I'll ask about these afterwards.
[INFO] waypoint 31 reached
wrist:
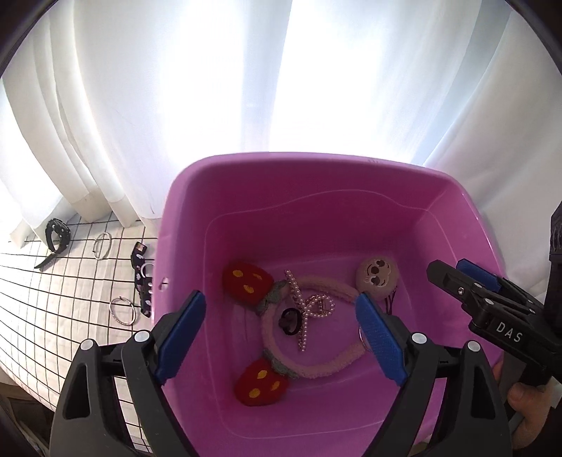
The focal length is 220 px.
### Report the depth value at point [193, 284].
14.6 centimetres.

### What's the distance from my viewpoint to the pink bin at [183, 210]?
14.2 centimetres.

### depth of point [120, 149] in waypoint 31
16.2 centimetres.

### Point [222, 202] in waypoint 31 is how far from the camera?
19.8 centimetres.

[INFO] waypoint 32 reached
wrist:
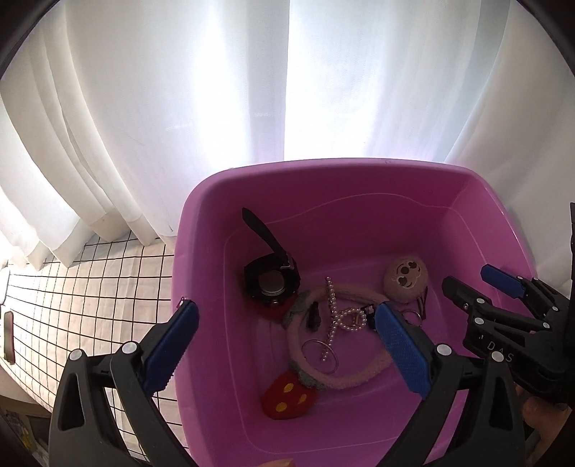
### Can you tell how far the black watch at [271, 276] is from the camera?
26.7 centimetres.

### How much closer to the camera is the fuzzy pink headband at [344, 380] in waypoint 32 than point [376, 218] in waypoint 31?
4.4 centimetres.

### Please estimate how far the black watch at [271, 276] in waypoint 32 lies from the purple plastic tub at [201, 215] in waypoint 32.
13.8 centimetres.

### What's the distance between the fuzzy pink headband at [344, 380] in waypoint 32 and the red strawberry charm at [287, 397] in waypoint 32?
7.4 centimetres.

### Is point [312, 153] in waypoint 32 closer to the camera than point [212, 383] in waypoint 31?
Nope.

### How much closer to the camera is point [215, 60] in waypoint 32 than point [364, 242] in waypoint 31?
17.7 centimetres.

